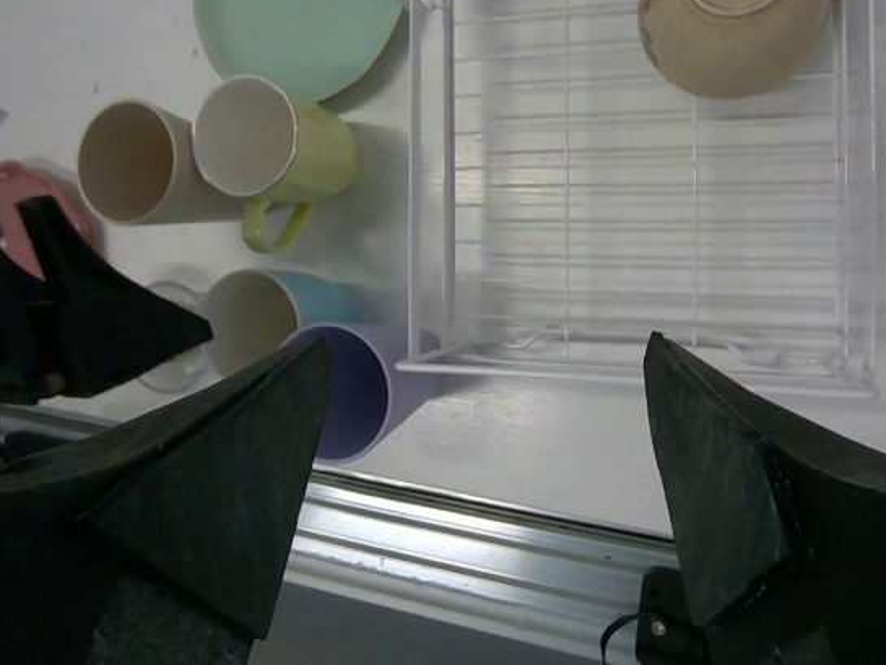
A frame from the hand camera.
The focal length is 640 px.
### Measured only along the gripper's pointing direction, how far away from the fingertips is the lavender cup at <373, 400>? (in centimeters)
14.2 centimeters

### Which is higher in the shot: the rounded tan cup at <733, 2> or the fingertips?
The rounded tan cup at <733, 2>

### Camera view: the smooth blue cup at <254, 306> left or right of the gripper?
Left

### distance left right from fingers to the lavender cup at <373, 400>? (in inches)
Left: 3.7 inches

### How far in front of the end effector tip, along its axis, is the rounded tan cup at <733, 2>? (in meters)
0.257 meters

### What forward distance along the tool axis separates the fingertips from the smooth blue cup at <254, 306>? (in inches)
7.9 inches

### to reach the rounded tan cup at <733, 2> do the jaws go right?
Yes

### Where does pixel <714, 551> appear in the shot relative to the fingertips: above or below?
Below

